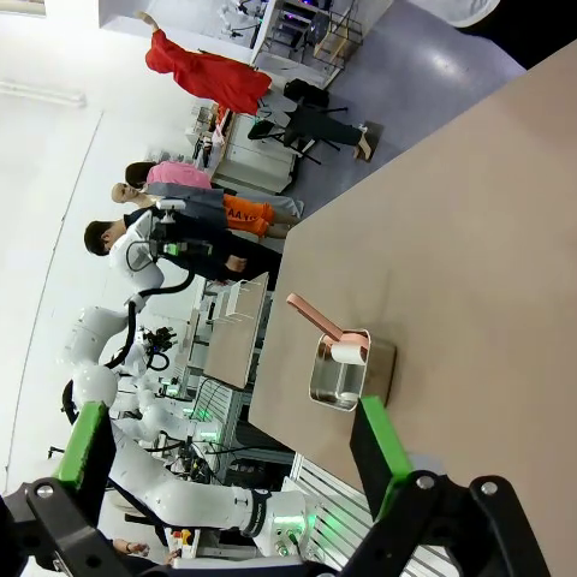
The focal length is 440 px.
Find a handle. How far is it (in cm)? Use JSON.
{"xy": [305, 309], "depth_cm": 67.0}
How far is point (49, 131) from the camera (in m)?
5.066
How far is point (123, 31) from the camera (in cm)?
392.9
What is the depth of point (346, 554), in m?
0.796
